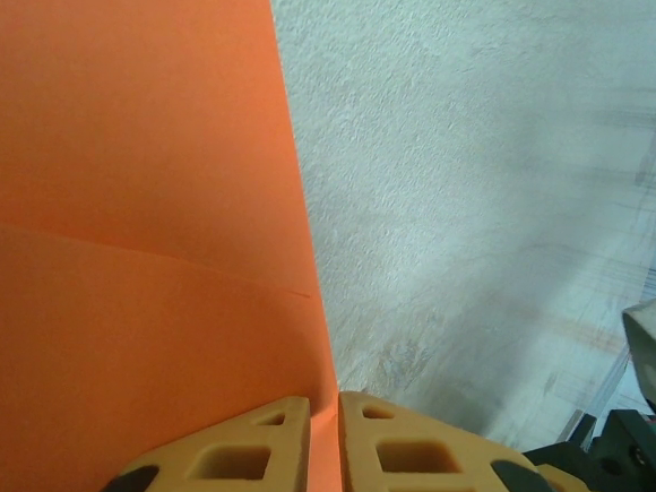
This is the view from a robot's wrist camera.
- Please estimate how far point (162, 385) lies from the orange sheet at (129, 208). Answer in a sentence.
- The 3D distance between point (162, 385) and the orange sheet at (129, 208) comes to 1.1 inches.
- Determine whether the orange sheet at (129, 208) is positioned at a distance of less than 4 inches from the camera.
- yes
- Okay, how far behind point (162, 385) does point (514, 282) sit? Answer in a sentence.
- The depth of point (514, 282) exceeds that of point (162, 385) by 4.3 inches.
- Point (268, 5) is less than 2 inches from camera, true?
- no
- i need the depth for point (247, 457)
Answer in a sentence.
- From where the picture was taken, point (247, 457) is about 2.8 inches away.
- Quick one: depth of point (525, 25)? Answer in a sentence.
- The range from the camera to point (525, 25) is 4.9 inches.
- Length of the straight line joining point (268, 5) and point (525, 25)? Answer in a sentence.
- distance from point (268, 5) to point (525, 25) is roughly 3.7 inches
